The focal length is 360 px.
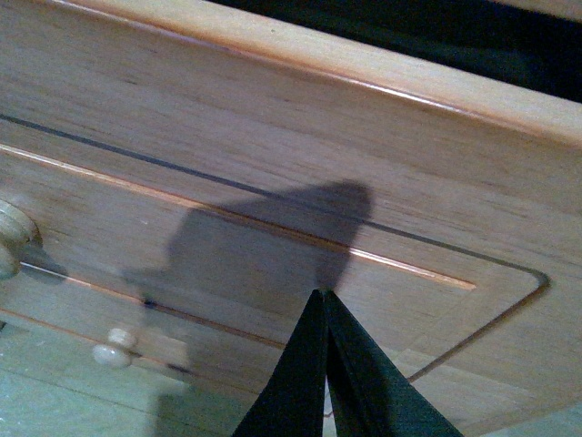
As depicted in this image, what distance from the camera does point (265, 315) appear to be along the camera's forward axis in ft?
0.406

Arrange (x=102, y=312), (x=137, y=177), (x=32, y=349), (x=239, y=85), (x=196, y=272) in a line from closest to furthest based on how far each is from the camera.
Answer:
(x=239, y=85), (x=137, y=177), (x=196, y=272), (x=102, y=312), (x=32, y=349)

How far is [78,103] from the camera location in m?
0.072

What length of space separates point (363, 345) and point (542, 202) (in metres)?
0.043

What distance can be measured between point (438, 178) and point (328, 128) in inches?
0.88

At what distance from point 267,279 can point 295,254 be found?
1.5cm

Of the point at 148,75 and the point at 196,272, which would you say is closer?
the point at 148,75

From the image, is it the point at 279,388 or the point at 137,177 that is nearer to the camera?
the point at 279,388

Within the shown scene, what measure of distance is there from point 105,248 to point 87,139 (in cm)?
4.7

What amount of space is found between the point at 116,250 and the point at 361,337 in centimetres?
8.1

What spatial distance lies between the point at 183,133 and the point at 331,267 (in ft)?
0.159

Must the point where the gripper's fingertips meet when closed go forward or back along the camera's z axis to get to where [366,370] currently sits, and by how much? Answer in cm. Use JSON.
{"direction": "back", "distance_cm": 3.1}

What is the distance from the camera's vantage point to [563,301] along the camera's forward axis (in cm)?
8.4

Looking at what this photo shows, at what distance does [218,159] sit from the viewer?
75 mm

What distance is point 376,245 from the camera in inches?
3.34

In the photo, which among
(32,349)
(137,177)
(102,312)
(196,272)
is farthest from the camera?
(32,349)

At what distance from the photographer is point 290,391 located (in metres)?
0.064

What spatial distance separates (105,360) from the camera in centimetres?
21.8

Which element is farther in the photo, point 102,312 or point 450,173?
point 102,312

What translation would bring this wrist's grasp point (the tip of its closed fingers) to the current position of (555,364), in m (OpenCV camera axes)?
(0.070, 0.019, 0.006)

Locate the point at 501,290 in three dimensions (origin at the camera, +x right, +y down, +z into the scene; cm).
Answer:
(5.0, 1.6, 8.6)

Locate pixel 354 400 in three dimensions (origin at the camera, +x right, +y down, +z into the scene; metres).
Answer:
(0.012, 0.033, 0.067)

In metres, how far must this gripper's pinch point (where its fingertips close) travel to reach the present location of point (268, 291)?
0.017

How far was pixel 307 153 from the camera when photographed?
0.227ft

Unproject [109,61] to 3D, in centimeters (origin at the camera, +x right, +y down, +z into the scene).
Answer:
(-3.2, -2.9, 6.4)

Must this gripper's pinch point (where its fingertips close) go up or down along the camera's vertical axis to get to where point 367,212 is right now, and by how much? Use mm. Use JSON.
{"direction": "up", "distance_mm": 25}

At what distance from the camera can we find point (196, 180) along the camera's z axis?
3.22 inches
